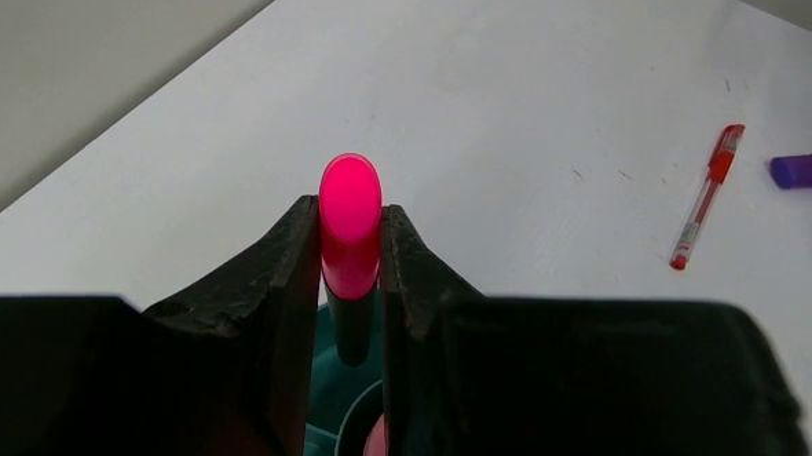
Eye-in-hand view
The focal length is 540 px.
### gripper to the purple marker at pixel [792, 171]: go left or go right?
right

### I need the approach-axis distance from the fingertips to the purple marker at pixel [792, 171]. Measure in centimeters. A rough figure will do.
16

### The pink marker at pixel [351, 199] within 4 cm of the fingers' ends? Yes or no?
Yes

